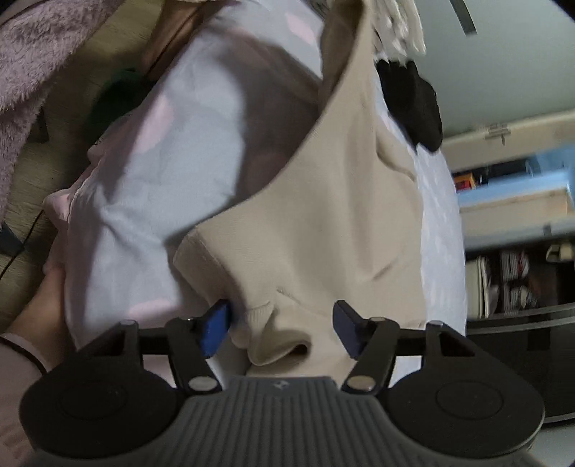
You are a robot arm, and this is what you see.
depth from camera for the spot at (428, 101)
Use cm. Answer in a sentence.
Looking through the camera, the spot at (428, 101) is about 60.5 cm away.

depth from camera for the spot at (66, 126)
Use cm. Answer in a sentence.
Looking through the camera, the spot at (66, 126) is about 48.8 cm away.

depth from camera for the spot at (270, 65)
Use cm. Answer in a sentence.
Looking through the camera, the spot at (270, 65) is about 27.3 cm away.

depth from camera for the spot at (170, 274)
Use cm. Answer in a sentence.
Looking through the camera, the spot at (170, 274) is about 16.4 cm away.

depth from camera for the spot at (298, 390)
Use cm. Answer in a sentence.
Looking through the camera, the spot at (298, 390) is about 5.6 cm away.

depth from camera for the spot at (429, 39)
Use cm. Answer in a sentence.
Looking through the camera, the spot at (429, 39) is about 122.9 cm away.

